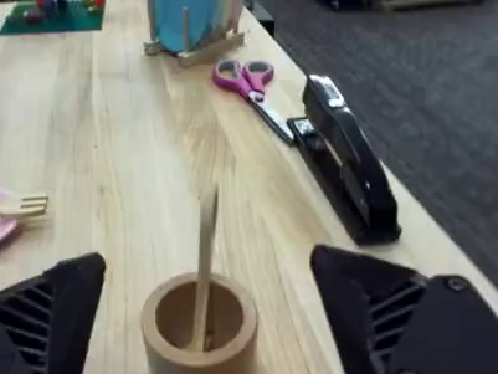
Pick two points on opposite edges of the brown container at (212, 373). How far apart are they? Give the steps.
Physical size ≈ 5.2 cm
Edge pixels: (146, 346), (255, 350)
Size in pixels = √((255 − 146)² + (350 − 346)²) = 109 px
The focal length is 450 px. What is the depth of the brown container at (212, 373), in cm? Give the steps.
Depth = focal length × physical size ÷ size in pixels = 450 × 5.2 ÷ 109 = 21.5 cm
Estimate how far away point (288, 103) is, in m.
0.515
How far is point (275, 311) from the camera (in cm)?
29.6
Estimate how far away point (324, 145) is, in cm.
41.6
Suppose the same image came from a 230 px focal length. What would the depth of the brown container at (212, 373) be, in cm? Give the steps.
Depth = focal length × physical size ÷ size in pixels = 230 × 5.2 ÷ 109 = 11.0 cm
